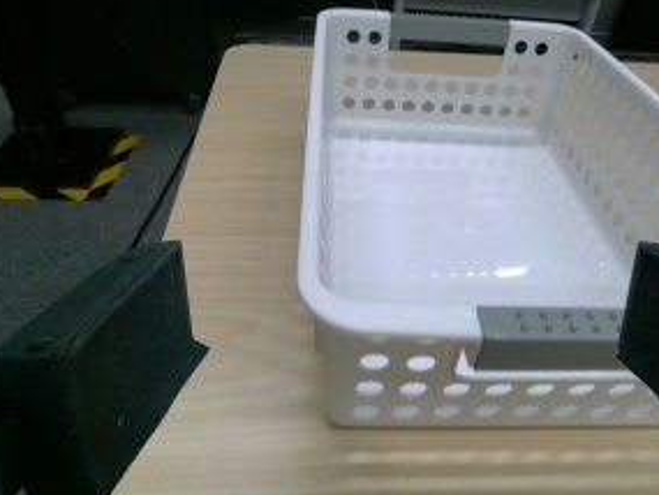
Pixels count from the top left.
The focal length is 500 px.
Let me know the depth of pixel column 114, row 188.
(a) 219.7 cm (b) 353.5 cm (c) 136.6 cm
(c) 136.6 cm

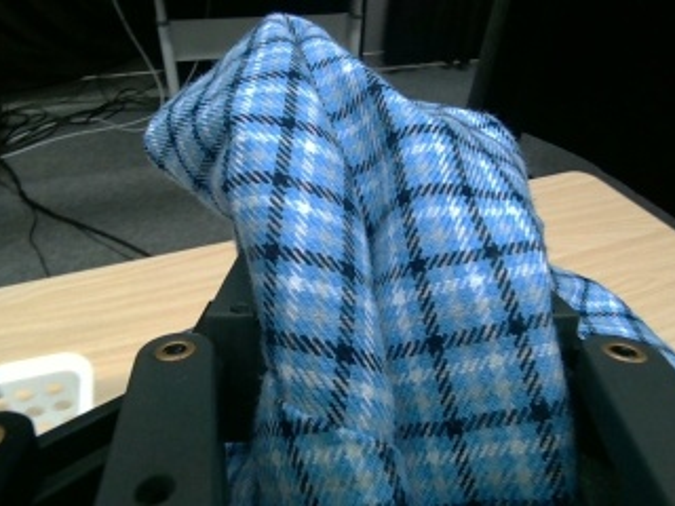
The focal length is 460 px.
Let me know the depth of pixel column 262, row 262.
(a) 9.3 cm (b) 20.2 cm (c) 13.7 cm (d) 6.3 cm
(d) 6.3 cm

